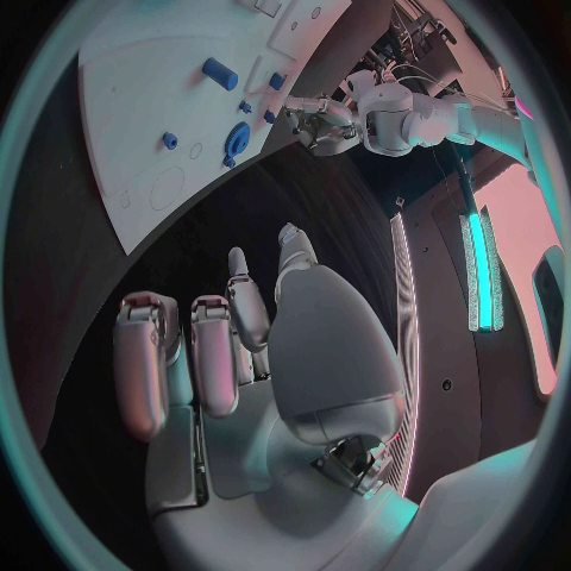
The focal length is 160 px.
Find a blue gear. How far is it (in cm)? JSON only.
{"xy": [238, 137], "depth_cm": 24.7}
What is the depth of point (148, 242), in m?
0.227
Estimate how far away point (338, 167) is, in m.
1.552
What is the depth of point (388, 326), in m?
1.230
